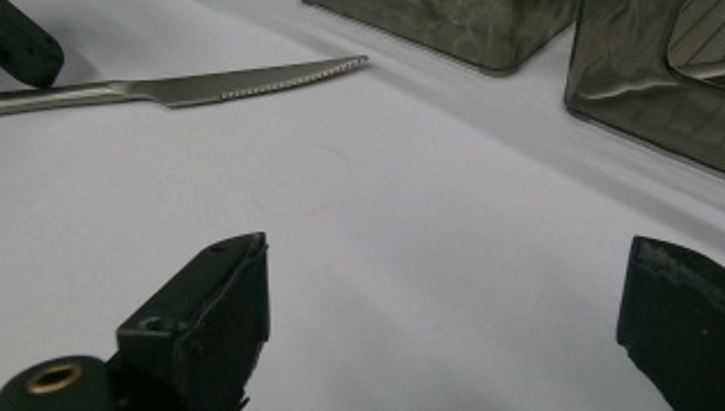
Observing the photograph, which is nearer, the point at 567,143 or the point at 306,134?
the point at 567,143

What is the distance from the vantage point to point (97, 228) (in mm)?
197

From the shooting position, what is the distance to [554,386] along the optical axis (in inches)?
5.04

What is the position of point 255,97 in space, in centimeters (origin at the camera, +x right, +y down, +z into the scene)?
(-4.9, -5.0, 23.9)

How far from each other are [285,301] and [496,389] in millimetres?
70

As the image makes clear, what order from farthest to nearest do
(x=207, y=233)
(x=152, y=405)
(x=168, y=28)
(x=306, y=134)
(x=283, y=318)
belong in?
(x=168, y=28) > (x=306, y=134) > (x=207, y=233) > (x=283, y=318) > (x=152, y=405)

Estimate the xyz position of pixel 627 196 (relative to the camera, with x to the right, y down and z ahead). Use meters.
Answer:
(0.092, -0.003, 0.166)

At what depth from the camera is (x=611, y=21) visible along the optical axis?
0.541ft

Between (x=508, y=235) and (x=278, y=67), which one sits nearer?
(x=508, y=235)

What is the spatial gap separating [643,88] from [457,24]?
0.276 feet

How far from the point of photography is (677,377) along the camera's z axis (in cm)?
7.7

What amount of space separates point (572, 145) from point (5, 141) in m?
0.256

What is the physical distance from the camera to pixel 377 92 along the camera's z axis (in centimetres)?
22.7

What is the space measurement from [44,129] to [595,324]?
254 millimetres

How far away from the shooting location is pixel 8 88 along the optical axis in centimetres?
27.9

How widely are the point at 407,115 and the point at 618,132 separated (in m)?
0.084

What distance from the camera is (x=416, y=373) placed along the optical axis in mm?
137

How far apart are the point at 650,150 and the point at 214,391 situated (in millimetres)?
173

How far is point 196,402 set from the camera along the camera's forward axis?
6.8 centimetres

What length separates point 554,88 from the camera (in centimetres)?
21.0

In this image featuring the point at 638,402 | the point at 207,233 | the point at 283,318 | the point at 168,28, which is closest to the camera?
the point at 638,402

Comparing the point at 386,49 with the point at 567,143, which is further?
the point at 386,49

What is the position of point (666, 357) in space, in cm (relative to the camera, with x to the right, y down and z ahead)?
(5.2, 2.6, 8.0)
